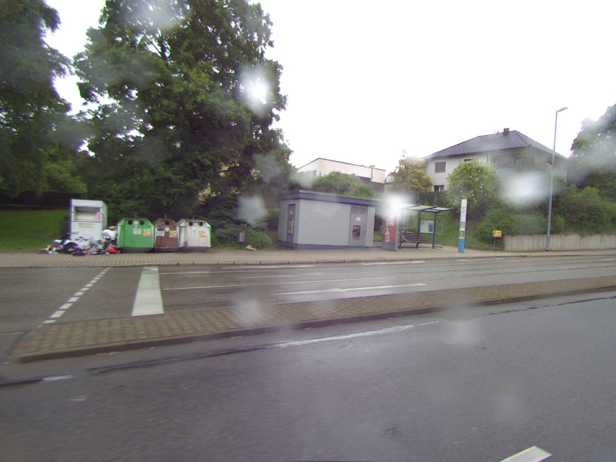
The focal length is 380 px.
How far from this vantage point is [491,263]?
57.0 ft

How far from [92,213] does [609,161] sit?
139ft

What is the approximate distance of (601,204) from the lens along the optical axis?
105 ft

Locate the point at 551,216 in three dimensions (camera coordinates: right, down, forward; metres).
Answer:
(18.82, -1.08, 28.18)

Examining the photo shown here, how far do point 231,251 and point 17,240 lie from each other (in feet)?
31.9

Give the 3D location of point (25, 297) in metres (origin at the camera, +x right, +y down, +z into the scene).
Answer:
(-5.54, 1.26, 7.83)

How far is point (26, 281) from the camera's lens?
986 centimetres

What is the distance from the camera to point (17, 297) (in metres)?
7.65

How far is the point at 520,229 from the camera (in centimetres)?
2741

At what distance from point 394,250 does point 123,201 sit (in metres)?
15.0

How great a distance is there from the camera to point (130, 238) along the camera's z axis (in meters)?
17.6

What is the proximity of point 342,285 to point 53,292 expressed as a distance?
6.53 meters

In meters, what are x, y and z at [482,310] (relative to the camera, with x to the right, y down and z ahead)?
(3.31, 1.44, 6.98)

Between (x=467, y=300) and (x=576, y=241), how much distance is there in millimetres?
29150

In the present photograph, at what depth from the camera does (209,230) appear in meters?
19.2

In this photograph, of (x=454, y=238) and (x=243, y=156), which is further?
(x=454, y=238)

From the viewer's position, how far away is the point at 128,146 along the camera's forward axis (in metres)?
22.0

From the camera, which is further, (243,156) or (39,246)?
(243,156)

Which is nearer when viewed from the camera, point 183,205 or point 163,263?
point 163,263

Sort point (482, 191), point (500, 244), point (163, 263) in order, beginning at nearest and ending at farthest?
1. point (163, 263)
2. point (500, 244)
3. point (482, 191)

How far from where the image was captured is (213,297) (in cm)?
794

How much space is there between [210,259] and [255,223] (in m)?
6.56

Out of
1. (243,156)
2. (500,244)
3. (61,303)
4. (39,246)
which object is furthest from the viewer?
(500,244)
